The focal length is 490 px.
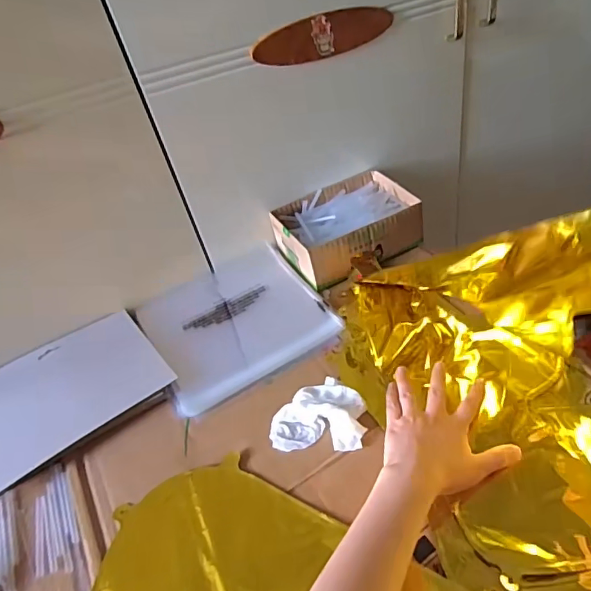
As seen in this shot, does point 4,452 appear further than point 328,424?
Yes

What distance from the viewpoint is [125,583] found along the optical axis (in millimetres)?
447

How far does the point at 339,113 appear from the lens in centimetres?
70.5

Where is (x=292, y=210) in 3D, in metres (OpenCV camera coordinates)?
(0.002, -0.125, 0.716)

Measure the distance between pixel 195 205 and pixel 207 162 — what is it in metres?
0.059

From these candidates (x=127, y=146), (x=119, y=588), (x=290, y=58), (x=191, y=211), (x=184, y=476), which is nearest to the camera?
(x=119, y=588)

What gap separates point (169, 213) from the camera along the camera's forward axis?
859 mm

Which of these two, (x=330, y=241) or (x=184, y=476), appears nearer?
(x=184, y=476)

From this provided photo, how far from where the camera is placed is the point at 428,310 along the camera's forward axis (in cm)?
60.6

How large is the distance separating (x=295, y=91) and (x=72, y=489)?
54.0cm

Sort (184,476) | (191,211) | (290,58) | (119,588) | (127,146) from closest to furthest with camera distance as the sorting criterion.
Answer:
(119,588) < (184,476) < (290,58) < (191,211) < (127,146)

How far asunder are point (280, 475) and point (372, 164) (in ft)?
1.580

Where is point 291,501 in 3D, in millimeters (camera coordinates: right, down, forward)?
(1, 189, 460)

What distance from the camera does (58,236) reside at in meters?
0.805

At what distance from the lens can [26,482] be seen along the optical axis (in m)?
0.546

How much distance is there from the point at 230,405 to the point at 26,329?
41.3 centimetres

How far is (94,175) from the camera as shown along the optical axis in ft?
2.637

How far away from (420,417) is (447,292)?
19.3 centimetres

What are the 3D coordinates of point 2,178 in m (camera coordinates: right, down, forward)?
(-0.393, -0.163, 0.742)

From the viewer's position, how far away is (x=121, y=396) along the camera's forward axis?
699 mm

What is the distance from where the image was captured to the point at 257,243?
28.81 inches

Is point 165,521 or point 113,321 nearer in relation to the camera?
point 165,521

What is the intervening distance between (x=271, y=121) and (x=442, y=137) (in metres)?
0.289
